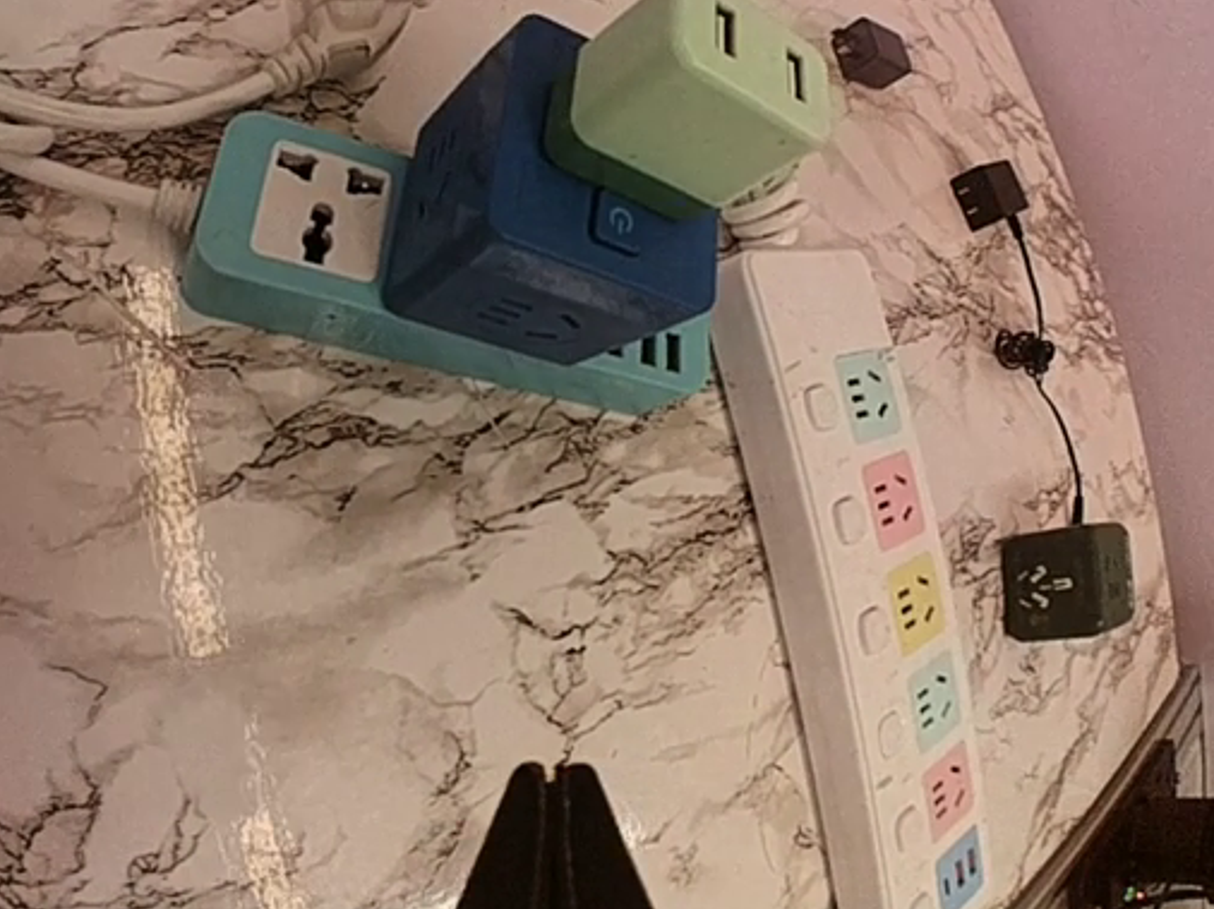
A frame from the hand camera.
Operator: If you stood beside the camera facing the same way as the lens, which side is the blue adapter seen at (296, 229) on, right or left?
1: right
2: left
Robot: 2
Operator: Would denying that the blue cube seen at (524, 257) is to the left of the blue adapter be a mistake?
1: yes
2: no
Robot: 2
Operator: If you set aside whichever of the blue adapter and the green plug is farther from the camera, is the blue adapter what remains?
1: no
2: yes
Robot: 1
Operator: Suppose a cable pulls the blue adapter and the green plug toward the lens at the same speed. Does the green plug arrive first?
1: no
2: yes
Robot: 2
